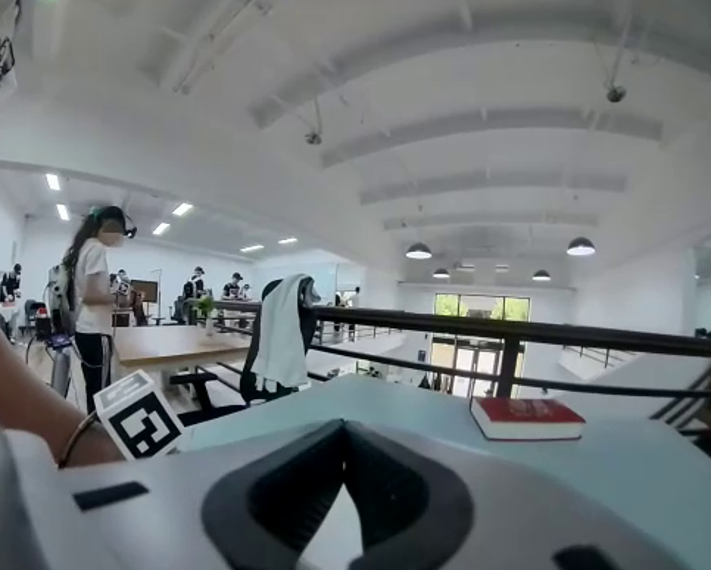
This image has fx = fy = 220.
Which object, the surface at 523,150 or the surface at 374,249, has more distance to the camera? The surface at 374,249
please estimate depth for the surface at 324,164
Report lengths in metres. 4.04 m
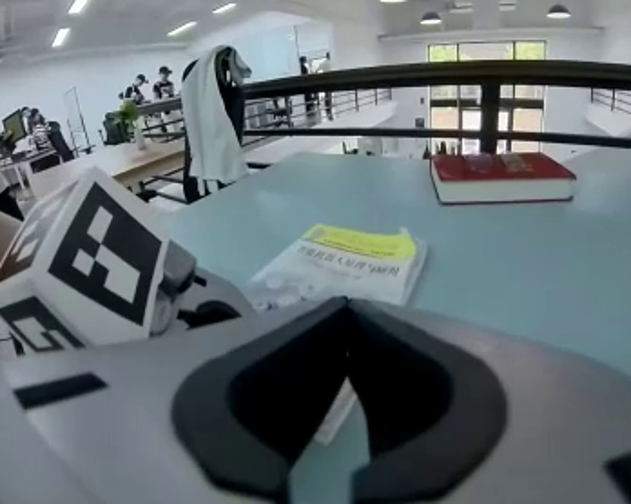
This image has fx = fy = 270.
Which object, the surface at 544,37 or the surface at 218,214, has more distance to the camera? The surface at 544,37
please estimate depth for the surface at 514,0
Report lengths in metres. 3.19 m
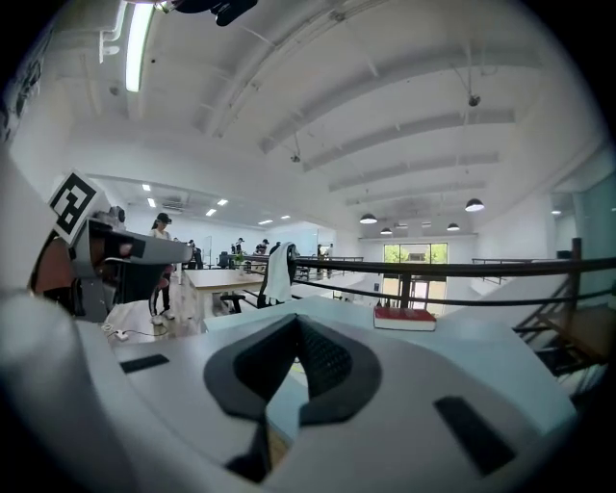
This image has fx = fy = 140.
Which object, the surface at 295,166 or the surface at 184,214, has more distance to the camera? The surface at 184,214
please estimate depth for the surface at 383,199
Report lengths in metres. 5.09 m
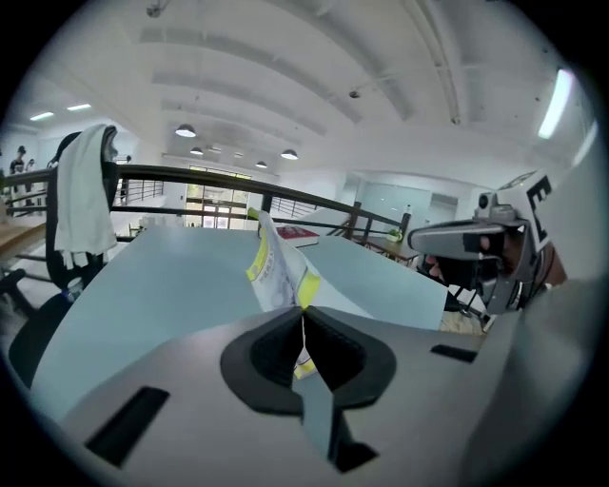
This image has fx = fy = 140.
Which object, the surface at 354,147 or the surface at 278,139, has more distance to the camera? The surface at 278,139
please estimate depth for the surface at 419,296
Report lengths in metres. 0.41 m
